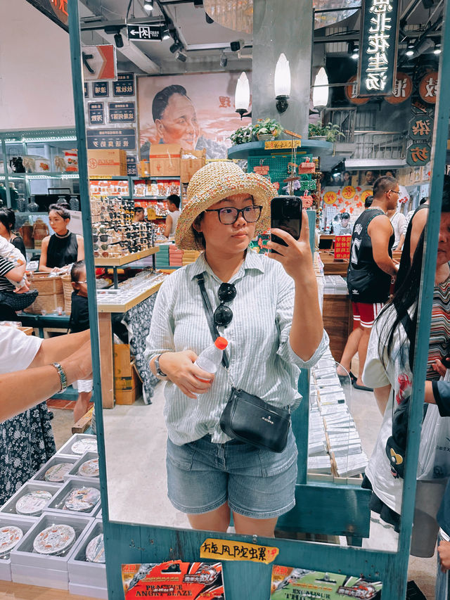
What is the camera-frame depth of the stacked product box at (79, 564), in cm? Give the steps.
Edge pixels: (98, 519), (103, 599)
Real size parallel to the image plane ≈ 25.4 cm
Size in the image = sqrt((103 - 98)^2 + (599 - 519)^2) = 80 px
Focal length ≈ 420 px
Distance from the camera = focal length * real size / size in the image = 420 * 25.4 / 80 = 133.3 cm
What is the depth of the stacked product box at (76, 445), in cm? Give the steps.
Edge pixels: (55, 453), (97, 450)
Real size parallel to the image plane ≈ 19.5 cm
Size in the image = sqrt((97 - 55)^2 + (453 - 450)^2) = 42 px
Distance from the camera = focal length * real size / size in the image = 420 * 19.5 / 42 = 195.0 cm
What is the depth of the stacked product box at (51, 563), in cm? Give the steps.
Edge pixels: (59, 514), (34, 585)
Real size parallel to the image plane ≈ 23.9 cm
Size in the image = sqrt((59 - 34)^2 + (585 - 514)^2) = 75 px
Distance from the camera = focal length * real size / size in the image = 420 * 23.9 / 75 = 133.8 cm
